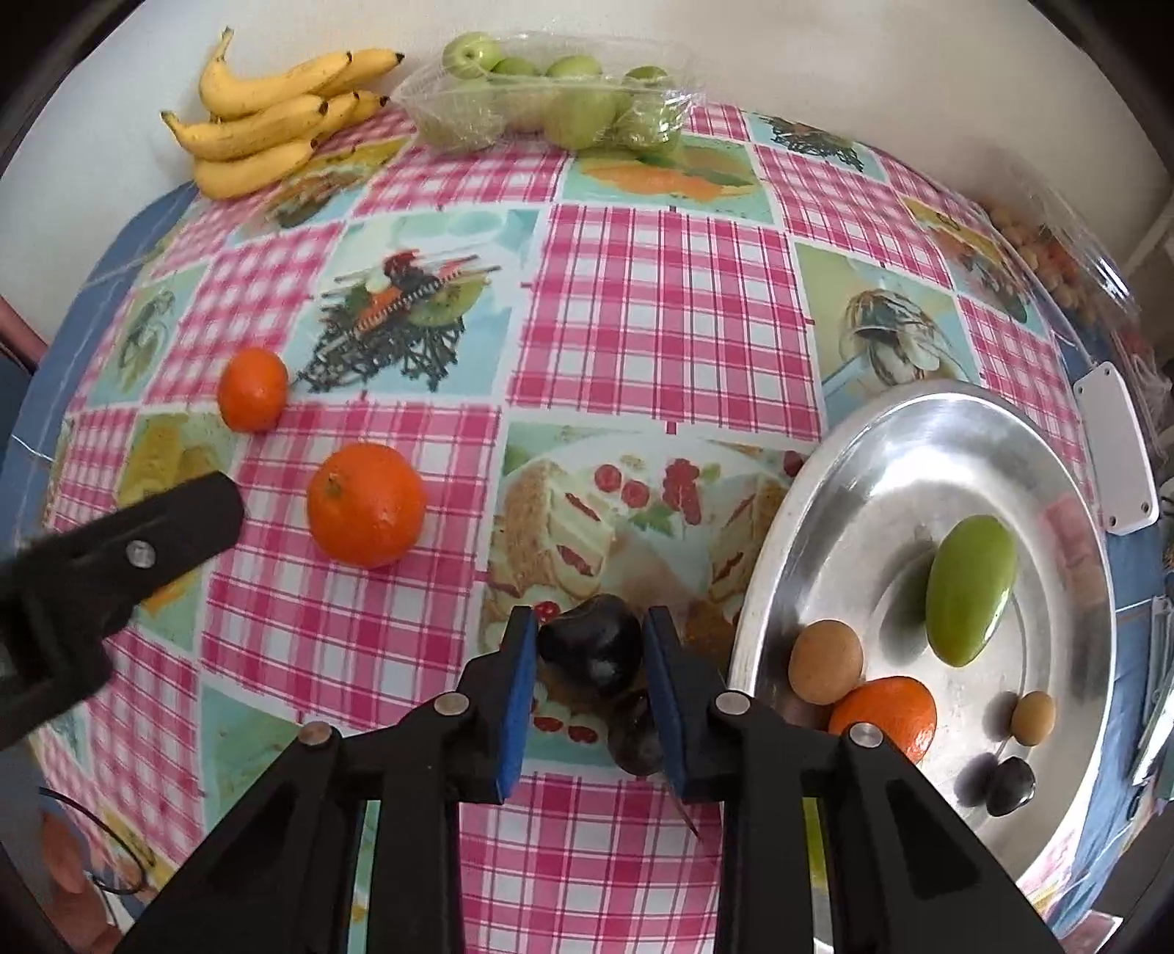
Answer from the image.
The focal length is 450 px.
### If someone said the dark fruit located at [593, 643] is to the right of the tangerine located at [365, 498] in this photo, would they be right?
yes

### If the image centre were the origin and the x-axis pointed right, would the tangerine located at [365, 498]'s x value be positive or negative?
negative

